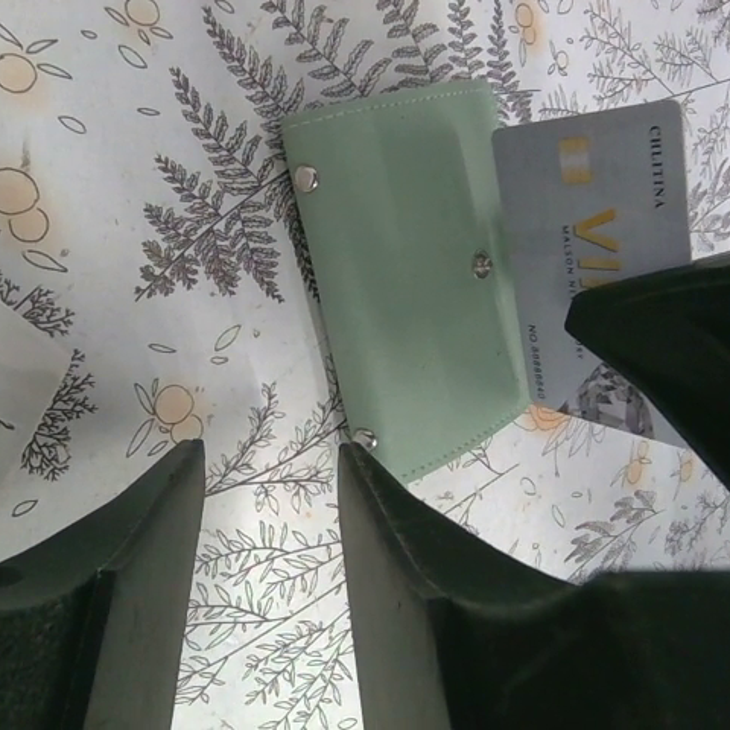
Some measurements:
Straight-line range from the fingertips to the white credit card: 10.3 cm.
